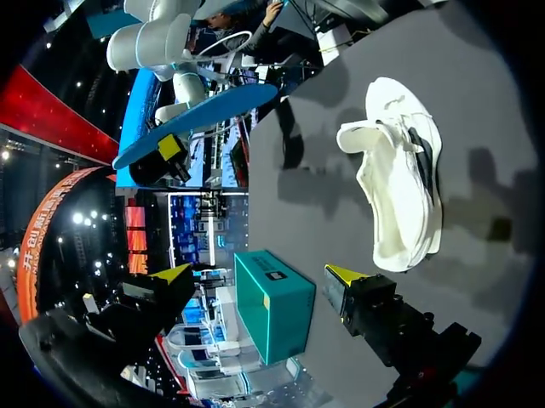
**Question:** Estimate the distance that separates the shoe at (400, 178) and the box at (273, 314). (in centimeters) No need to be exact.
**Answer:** 41

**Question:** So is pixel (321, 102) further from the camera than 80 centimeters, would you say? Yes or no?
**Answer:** No

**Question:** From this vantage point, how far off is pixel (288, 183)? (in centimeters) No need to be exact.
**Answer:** 60

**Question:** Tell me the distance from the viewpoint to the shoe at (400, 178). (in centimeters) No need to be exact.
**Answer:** 21

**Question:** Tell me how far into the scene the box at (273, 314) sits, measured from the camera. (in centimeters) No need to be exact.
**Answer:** 40

